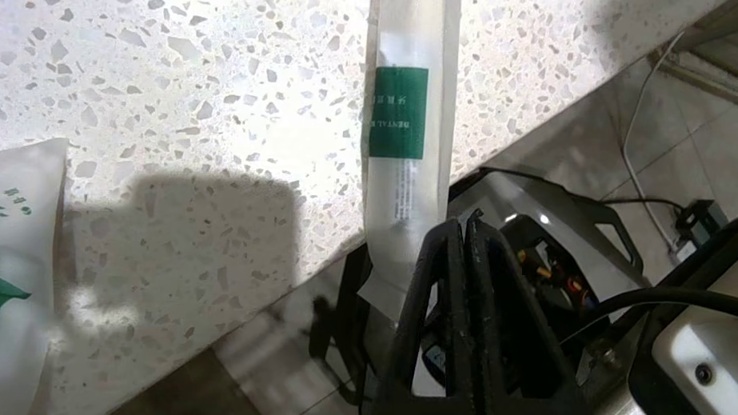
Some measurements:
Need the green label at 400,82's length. roughly 2.8 centimeters
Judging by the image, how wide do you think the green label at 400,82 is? roughly 1.7 centimeters
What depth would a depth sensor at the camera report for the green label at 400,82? roughly 16.5 centimeters
